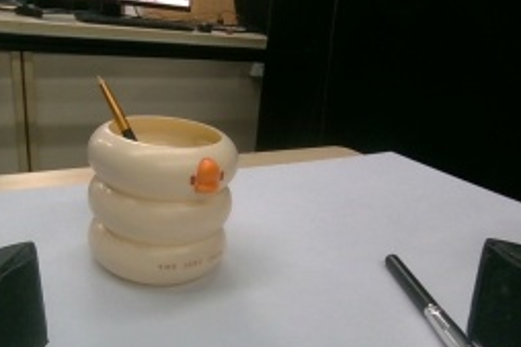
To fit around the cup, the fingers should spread 0.10 meters.
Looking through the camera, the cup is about 0.28 meters away.
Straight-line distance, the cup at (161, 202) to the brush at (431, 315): 0.20 meters.
